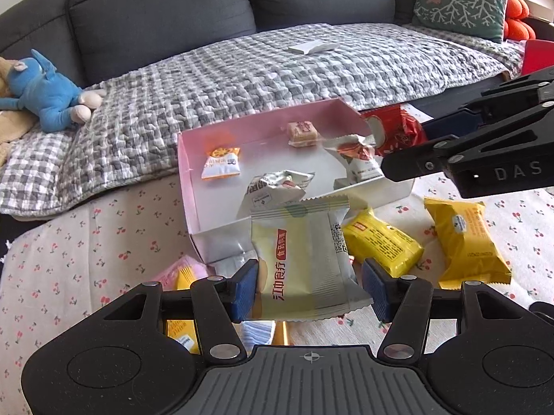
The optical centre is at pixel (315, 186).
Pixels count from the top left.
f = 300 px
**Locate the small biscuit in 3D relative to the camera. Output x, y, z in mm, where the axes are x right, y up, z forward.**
(-17, 85, 410)

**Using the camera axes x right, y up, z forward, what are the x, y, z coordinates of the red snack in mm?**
(50, 39, 178)

